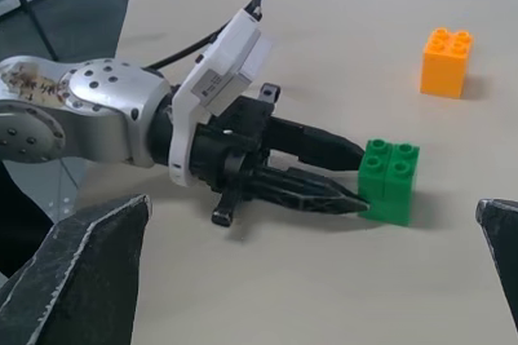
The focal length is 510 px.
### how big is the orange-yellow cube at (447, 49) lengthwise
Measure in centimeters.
5.0 cm

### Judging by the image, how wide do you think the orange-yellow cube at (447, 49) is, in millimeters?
31 mm

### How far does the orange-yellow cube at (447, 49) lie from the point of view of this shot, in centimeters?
38.0 cm

